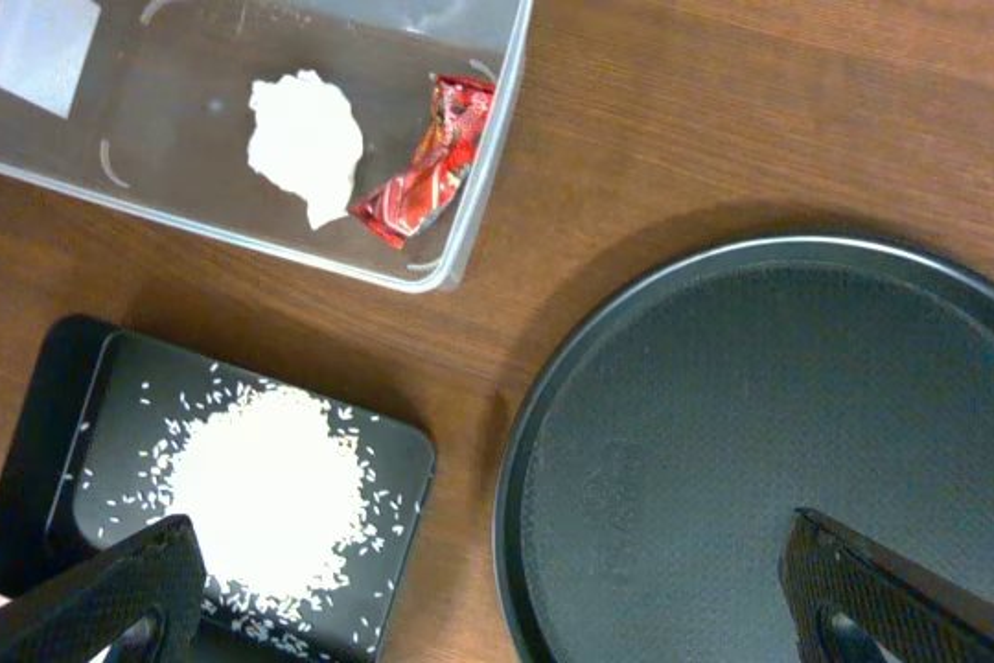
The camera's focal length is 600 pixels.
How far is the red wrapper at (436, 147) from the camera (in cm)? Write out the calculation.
Actual size ≈ 11.6 cm
Edge pixels: (379, 235), (481, 81)
Size in pixels = sqrt((481 - 379)^2 + (235 - 81)^2) = 185 px
Distance from the camera = focal length * actual size / size in pixels = 600 * 11.6 / 185 = 37.6 cm
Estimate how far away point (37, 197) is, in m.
0.44
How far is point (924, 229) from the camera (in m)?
0.37
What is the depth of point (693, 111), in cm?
38.9
